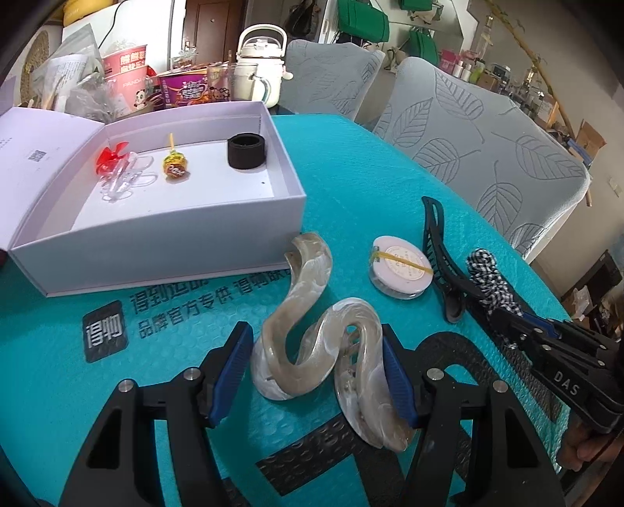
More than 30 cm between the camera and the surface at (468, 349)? no
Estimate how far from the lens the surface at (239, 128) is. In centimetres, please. roughly 26.5 cm
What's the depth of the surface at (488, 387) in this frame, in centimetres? roughly 6.2 cm
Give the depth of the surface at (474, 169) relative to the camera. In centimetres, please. roughly 33.9 cm
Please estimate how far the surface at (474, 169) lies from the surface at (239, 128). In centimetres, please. roughly 39.8 cm
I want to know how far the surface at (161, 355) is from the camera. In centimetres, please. roughly 11.0 cm
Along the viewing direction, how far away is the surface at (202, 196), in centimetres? roughly 19.5 cm
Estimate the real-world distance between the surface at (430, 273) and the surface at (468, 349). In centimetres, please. roughly 6.7 cm
